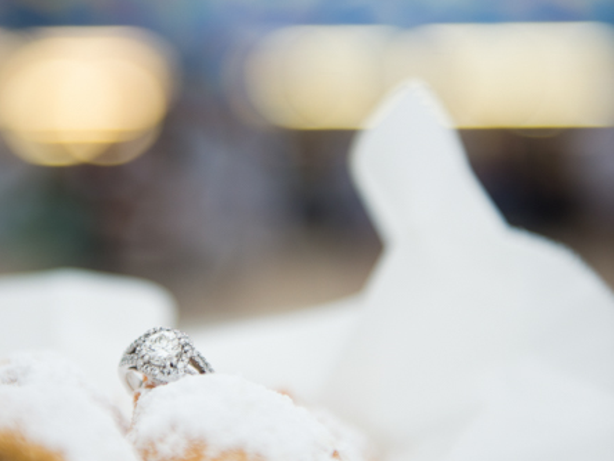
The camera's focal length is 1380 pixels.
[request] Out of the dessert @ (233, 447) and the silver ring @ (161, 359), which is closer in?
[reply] the dessert
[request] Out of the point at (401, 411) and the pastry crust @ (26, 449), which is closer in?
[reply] the pastry crust @ (26, 449)
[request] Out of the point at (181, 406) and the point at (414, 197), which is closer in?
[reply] the point at (181, 406)
